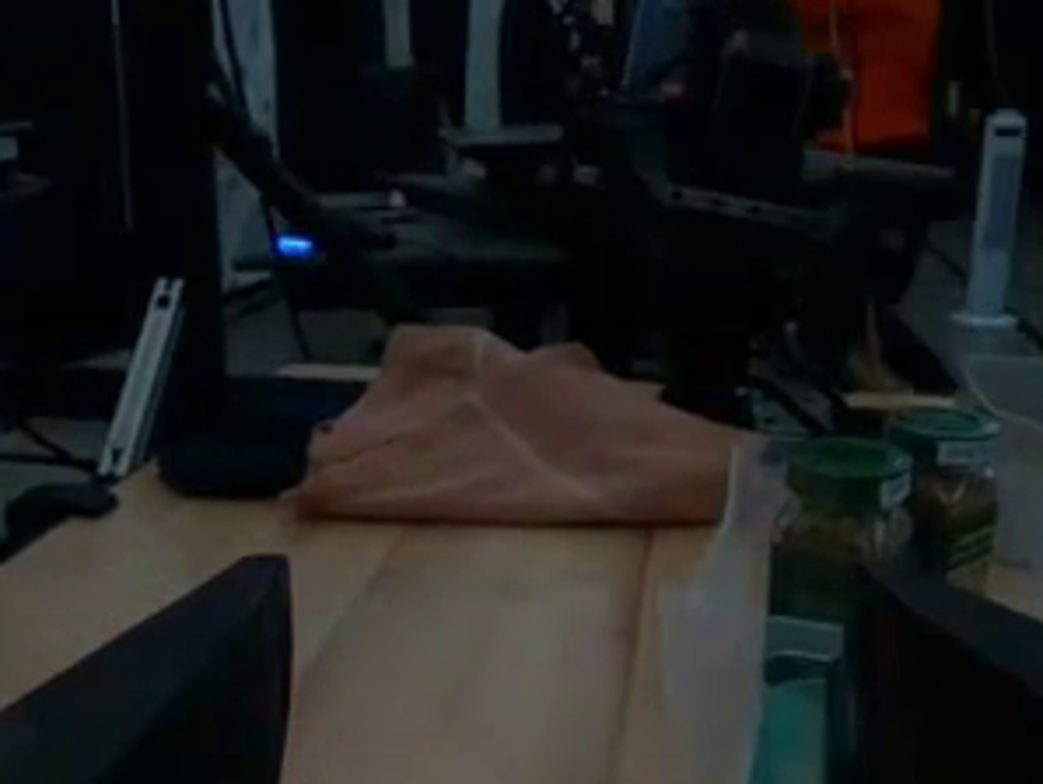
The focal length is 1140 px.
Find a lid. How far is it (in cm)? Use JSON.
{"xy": [852, 470], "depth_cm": 40.8}
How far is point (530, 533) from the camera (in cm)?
63.8
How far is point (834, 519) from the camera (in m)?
0.409
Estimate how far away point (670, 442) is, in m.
0.663
